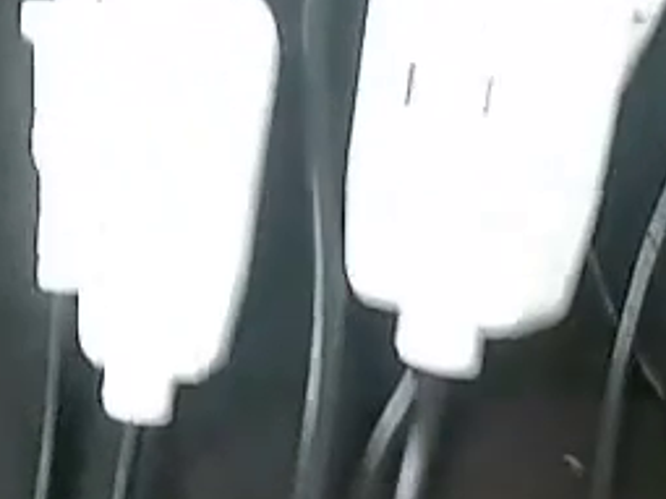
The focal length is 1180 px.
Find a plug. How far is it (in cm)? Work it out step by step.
Pixel: (500, 22)
Edge pixels: (353, 129), (604, 163)
Size in pixels = sqrt((604 - 353)^2 + (163 - 129)^2) = 253 px
Physical size ≈ 3.4 cm
Depth = focal length * physical size / size in pixels = 1180 * 3.4 / 253 = 15.9 cm
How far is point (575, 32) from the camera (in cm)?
14.8
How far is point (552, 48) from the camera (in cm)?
14.9
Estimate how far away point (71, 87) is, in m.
0.162
